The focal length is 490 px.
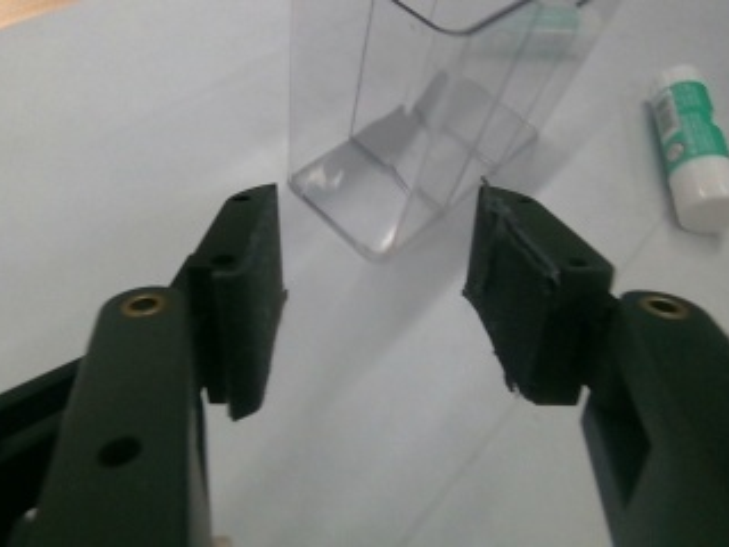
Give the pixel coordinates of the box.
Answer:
(431, 126)

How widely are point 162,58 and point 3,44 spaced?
0.079m

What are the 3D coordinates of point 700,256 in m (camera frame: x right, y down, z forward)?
(0.150, -0.008, 0.226)

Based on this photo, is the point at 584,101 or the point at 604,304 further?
the point at 584,101

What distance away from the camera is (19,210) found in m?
0.187

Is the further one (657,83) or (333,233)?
(657,83)

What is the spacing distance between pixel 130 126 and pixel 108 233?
2.39 inches

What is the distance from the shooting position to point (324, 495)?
0.150m

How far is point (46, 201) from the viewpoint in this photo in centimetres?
19.1

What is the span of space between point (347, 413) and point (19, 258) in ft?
0.440

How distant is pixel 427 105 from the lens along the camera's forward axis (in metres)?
0.141

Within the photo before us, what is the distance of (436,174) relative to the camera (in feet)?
0.578

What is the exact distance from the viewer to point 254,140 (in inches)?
8.84

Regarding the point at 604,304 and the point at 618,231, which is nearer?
the point at 604,304

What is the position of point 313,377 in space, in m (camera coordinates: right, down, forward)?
(-0.018, 0.036, 0.169)

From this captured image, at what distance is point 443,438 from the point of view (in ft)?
0.541

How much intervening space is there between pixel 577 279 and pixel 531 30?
98mm

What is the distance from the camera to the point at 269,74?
0.251 m
